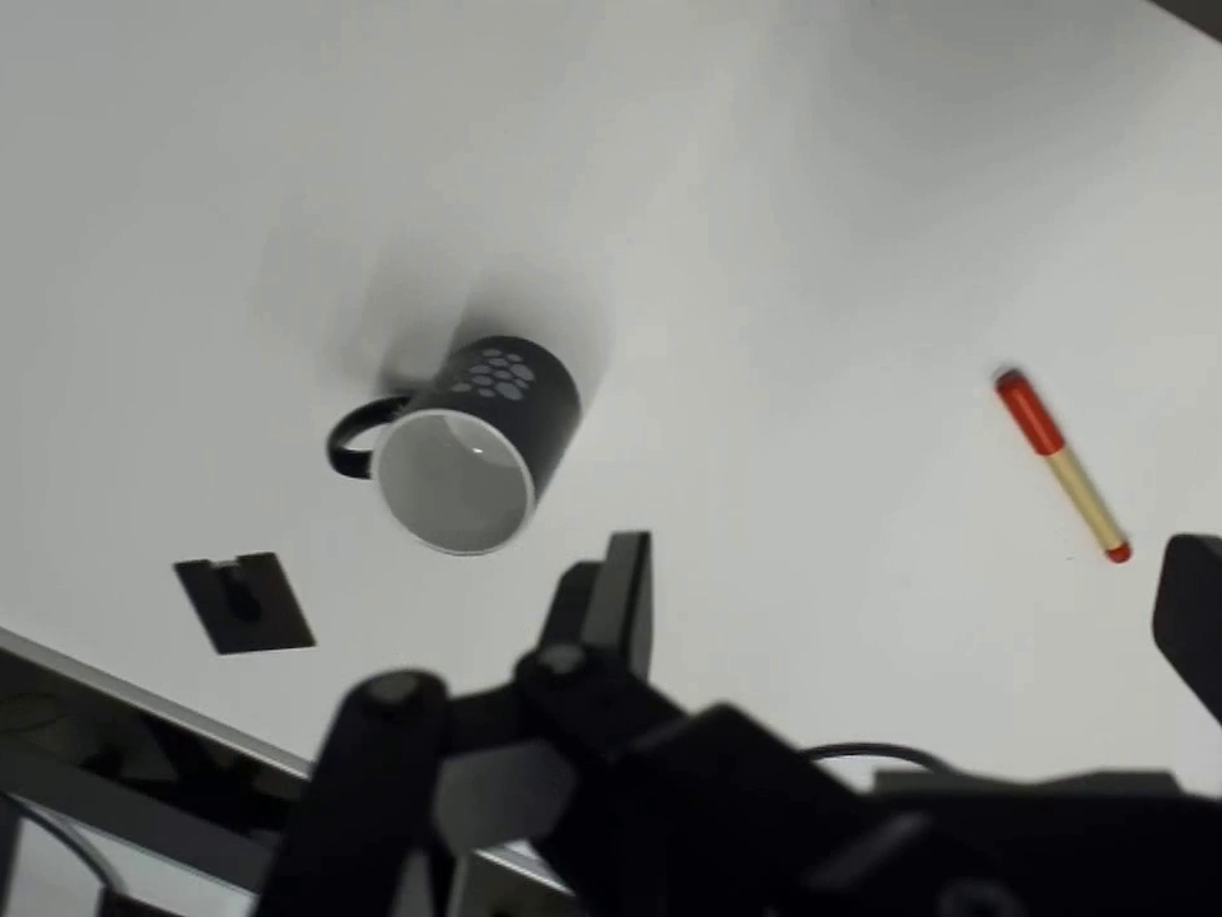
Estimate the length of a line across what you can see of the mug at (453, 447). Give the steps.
Actual size ≈ 11.9 cm
Opposite edges: (395, 517), (540, 345)
Size in the image = √((540 − 395)² + (517 − 345)²) = 225 px
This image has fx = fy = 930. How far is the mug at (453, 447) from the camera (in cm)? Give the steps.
Distance from the camera = focal length × actual size ÷ size in the image = 930 × 11.9 ÷ 225 = 49.2 cm
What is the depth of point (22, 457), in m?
0.609
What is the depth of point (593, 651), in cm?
11.8
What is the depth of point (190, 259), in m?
0.520
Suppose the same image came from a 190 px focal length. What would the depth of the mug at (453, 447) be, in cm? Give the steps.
Distance from the camera = focal length × actual size ÷ size in the image = 190 × 11.9 ÷ 225 = 10.0 cm
